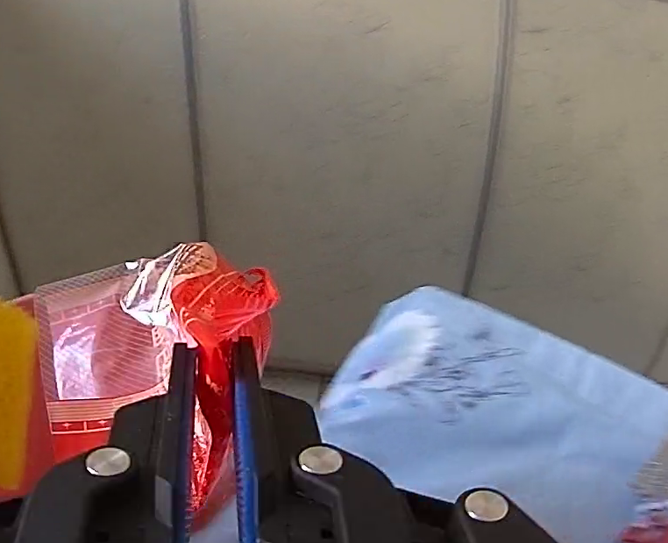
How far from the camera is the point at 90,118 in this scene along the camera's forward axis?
685 millimetres

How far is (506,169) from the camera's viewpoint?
0.679 meters

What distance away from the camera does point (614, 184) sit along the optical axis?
2.208 ft

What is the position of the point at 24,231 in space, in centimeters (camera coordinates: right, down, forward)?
(-52.2, -6.2, 80.9)

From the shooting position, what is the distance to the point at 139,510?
0.071m

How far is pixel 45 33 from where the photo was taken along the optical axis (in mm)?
614

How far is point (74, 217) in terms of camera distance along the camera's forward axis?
78.3 centimetres

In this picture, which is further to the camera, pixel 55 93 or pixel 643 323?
pixel 643 323

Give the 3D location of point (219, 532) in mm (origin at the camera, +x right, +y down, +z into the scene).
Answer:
(-47, 124, 229)

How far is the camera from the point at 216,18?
1.965 ft

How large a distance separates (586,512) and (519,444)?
0.191ft

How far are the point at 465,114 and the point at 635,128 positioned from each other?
0.803 ft

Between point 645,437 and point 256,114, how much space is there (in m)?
0.572

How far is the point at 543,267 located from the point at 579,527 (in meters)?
0.559

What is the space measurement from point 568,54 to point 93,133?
2.151 feet

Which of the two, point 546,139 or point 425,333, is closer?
point 425,333

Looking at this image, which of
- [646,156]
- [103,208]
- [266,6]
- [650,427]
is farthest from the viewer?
[103,208]

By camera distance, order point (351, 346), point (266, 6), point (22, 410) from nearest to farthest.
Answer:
1. point (22, 410)
2. point (266, 6)
3. point (351, 346)

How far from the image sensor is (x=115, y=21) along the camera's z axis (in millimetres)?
604

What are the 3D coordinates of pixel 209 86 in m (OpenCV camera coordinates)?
(-0.155, -0.237, 0.650)

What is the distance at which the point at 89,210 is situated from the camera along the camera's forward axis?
773 millimetres

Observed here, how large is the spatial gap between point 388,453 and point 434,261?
515 mm

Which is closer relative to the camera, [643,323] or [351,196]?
[351,196]
